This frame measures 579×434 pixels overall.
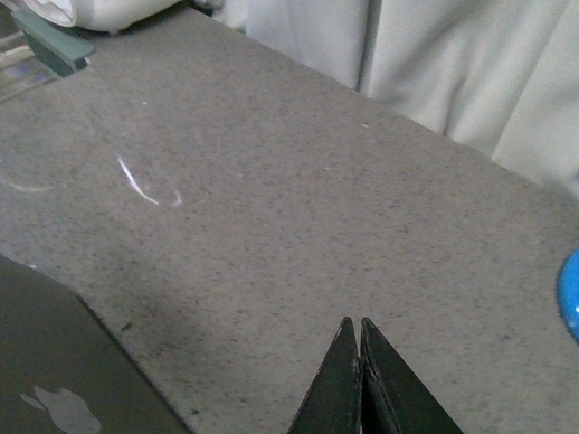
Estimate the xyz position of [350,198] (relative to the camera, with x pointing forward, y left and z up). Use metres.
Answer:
(0.410, -0.056, 0.017)

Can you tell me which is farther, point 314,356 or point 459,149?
point 459,149

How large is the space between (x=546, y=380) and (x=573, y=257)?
107 millimetres

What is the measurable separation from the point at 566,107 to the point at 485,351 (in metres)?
0.20

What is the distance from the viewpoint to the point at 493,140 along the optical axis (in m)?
0.43

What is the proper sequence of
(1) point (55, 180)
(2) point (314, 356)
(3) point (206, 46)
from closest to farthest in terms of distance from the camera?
(2) point (314, 356) < (1) point (55, 180) < (3) point (206, 46)

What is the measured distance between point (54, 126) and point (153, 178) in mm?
142

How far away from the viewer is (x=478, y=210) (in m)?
0.40

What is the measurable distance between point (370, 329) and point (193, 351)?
244 mm

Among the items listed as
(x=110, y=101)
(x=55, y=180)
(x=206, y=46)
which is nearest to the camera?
(x=55, y=180)

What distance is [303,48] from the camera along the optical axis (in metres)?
0.53

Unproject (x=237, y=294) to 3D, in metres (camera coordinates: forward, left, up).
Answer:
(0.341, 0.039, -0.059)

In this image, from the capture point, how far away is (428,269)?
355mm

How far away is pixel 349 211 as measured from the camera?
39.9 centimetres

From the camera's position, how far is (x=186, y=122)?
0.48 metres

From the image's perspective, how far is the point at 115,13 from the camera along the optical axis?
1.820ft

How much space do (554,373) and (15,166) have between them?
494mm

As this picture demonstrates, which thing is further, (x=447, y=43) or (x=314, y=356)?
(x=447, y=43)

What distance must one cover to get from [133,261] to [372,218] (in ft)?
0.67

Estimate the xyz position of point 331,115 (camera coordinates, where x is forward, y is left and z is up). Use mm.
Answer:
(488, -46, 110)

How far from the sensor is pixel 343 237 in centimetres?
37.9

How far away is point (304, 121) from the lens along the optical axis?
0.48 metres

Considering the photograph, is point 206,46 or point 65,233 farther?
point 206,46
